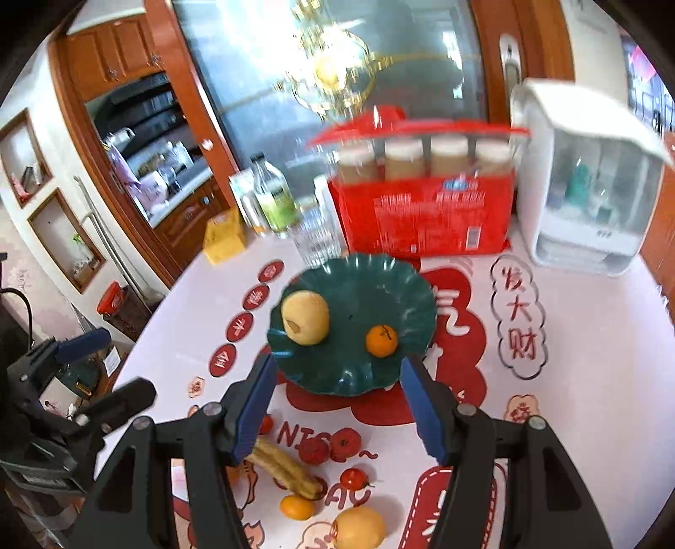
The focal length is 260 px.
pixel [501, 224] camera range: 334 millimeters
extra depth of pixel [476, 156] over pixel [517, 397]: 49 millimeters
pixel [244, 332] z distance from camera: 408 millimeters
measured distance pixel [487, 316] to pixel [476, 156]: 223 millimeters
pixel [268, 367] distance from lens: 103 millimeters
